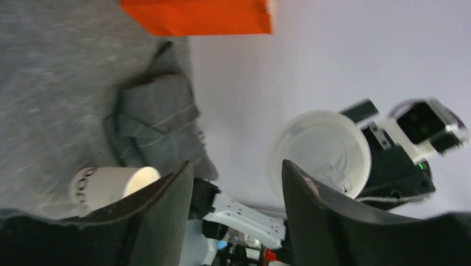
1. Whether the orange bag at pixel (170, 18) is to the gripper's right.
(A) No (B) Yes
A
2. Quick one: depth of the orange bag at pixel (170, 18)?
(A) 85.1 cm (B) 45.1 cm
B
